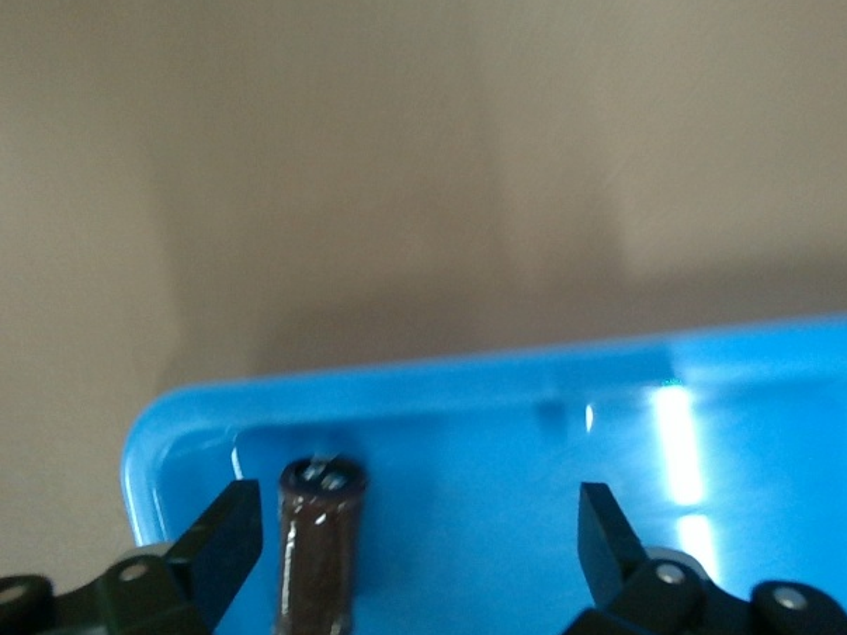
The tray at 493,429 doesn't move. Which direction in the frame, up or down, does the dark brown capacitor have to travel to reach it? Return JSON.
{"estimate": "up"}

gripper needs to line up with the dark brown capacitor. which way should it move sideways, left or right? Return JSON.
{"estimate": "left"}

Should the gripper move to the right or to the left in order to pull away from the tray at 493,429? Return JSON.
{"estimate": "left"}

